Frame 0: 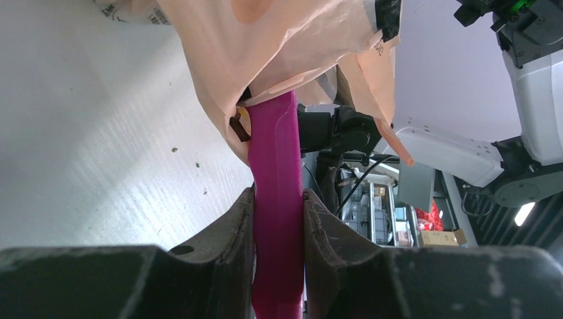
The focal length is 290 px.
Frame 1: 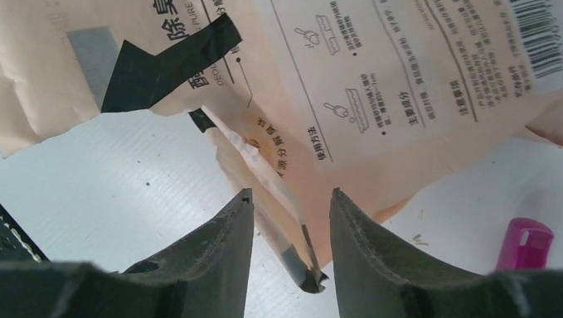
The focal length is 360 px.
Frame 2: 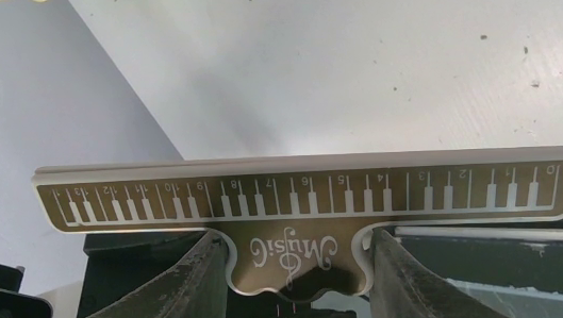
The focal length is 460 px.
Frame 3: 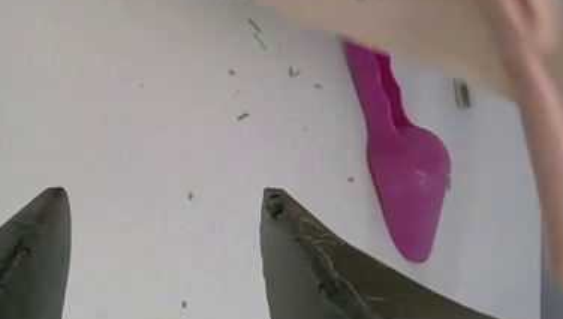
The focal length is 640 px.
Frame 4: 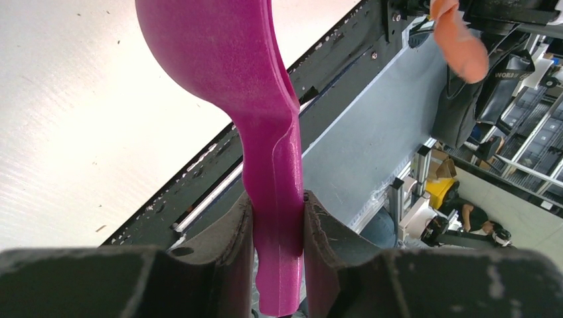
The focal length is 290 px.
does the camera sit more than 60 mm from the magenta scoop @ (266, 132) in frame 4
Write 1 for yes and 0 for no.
1
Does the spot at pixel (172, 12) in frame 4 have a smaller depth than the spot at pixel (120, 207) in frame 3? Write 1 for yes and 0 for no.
1
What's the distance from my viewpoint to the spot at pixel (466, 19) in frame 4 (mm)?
343 mm
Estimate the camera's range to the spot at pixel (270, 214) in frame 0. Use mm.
122 mm
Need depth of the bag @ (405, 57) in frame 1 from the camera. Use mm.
184 mm
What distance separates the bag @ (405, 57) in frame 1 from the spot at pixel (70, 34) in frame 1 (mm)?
156 mm
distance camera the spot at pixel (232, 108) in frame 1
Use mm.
191 mm
